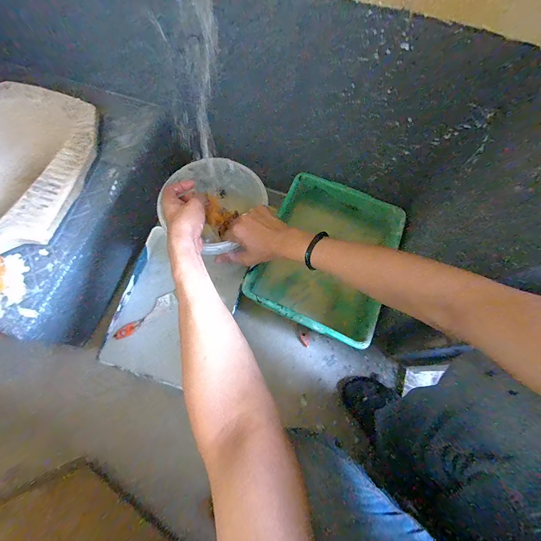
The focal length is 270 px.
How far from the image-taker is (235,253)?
19.45 inches

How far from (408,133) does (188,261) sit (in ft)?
1.736

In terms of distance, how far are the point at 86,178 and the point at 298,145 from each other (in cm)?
51.1

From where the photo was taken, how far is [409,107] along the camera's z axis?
0.534 m

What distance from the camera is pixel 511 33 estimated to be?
1.391 feet

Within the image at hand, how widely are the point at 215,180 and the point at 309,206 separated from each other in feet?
1.005

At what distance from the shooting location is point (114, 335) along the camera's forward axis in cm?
66.6

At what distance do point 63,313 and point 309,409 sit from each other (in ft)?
1.970

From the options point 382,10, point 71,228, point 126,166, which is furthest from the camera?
point 126,166

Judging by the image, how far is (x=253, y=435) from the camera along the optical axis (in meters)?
0.237

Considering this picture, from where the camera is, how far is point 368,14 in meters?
0.420

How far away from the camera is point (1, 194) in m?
0.662

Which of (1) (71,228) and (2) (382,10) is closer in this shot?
(2) (382,10)

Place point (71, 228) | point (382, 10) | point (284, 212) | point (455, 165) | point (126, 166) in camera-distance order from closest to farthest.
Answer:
point (382, 10), point (455, 165), point (71, 228), point (126, 166), point (284, 212)

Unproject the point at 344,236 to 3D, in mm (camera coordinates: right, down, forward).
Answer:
(219, -101, 815)

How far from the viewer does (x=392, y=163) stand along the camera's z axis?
642 mm

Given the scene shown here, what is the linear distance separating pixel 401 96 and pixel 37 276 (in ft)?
2.659

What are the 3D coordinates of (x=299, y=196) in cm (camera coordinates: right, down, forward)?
(8.4, -21.3, 79.0)

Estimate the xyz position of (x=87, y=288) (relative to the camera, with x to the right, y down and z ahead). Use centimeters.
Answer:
(-43.1, 4.1, 64.4)

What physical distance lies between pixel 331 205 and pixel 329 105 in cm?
25.7

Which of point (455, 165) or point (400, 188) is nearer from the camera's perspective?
point (455, 165)

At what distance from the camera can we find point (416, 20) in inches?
16.15
